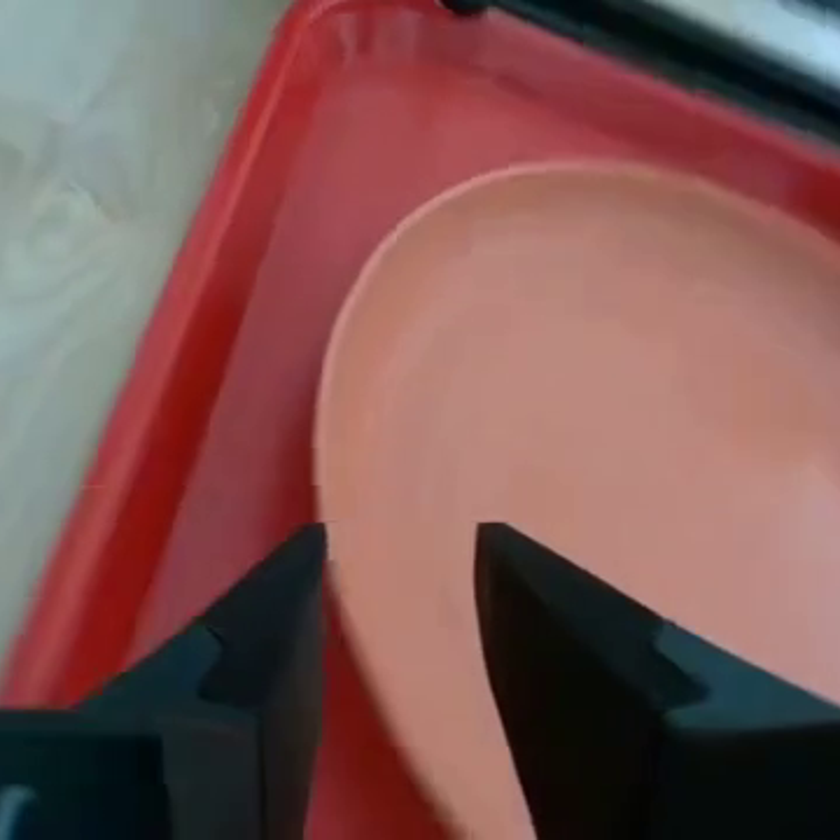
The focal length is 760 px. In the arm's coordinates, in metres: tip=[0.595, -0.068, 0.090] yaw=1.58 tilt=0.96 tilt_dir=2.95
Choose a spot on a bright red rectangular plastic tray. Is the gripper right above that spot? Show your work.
Bright red rectangular plastic tray: pixel (407, 96)
Where the gripper would land: (277, 685)
Offset right in the image ≈ 0.040 m
Offset up in the image ≈ 0.220 m
Image right, in the arm's axes = (cos(yaw), sin(yaw)) = (cos(1.58), sin(1.58)) = (-0.009, 1.000)
Image up, in the arm's axes = (-sin(yaw), cos(yaw)) = (-1.000, -0.009)
Move = offset right × image right + offset up × image up = 0.040 × (-0.009, 1.000) + 0.220 × (-1.000, -0.009) = (-0.220, 0.038) m
Target = tip + move = (0.595, -0.068) + (-0.220, 0.038) = (0.375, -0.030) m
Distance to move = √((-0.220)² + 0.038²) = 0.223 m
Lined up (within 0.02 m)? 0.223 ≥ 0.02, so no
